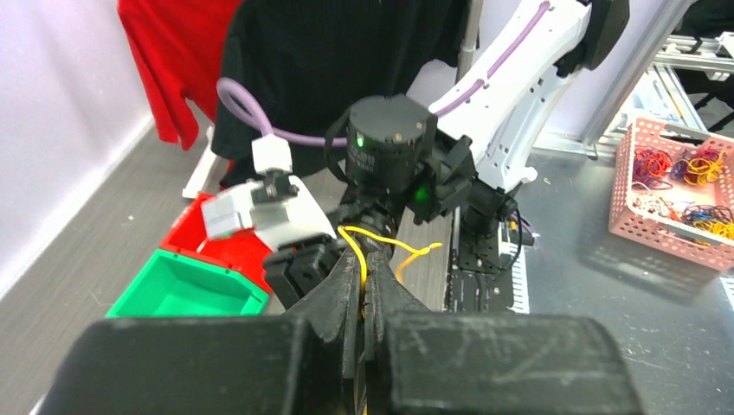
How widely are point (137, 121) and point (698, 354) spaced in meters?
1.159

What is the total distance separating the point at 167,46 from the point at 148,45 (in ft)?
0.091

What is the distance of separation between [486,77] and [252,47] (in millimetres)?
333

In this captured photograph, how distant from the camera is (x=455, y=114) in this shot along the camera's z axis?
0.352 metres

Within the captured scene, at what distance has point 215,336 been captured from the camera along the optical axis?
3.4cm

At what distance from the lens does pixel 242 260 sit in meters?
0.650

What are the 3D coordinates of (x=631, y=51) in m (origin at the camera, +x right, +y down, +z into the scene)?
(0.509, -0.305, 0.711)

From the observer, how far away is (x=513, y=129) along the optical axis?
1.665ft

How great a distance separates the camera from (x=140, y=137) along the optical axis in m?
0.841

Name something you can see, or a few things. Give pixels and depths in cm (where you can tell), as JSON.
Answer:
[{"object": "yellow cable", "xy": [361, 259]}, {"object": "pink basket", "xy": [626, 186], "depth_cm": 69.0}]

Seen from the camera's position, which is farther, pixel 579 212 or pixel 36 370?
pixel 579 212

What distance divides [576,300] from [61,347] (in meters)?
0.806

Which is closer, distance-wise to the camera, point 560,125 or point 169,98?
point 169,98

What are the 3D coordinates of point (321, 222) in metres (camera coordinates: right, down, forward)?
(-0.030, 0.009, 0.254)

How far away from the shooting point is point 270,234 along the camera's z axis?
245 mm

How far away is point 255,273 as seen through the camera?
2.080ft

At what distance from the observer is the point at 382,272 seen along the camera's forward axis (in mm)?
112

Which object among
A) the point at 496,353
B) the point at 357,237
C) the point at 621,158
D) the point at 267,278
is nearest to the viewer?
the point at 496,353
